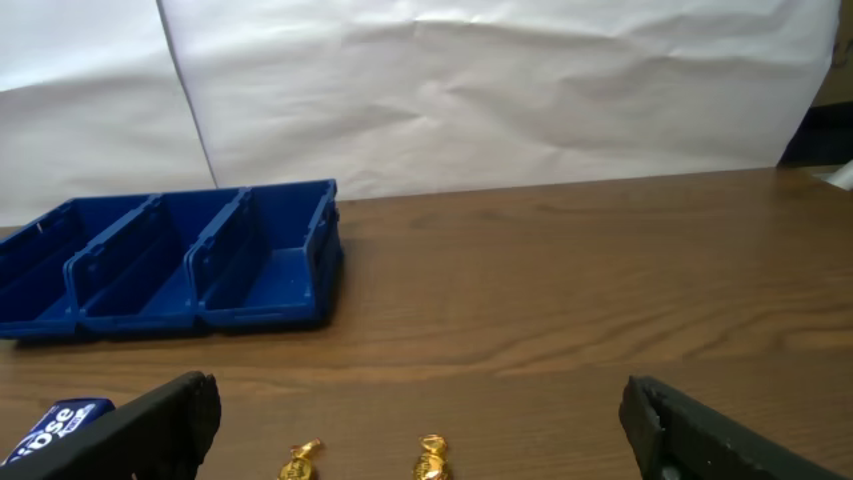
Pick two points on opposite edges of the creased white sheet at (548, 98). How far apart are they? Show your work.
Actual size ≈ 79.5 cm
Edge pixels: (192, 98), (811, 98)
Size in the image = 811 - 192 = 619 px
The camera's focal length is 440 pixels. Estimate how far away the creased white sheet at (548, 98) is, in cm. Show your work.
Distance from the camera = focal length × actual size / size in the image = 440 × 79.5 / 619 = 56.5 cm
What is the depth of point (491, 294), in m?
0.412
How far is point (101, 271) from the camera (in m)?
0.376
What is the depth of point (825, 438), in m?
0.264
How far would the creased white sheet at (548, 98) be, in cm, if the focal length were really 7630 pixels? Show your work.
Distance from the camera = focal length × actual size / size in the image = 7630 × 79.5 / 619 = 979.9 cm
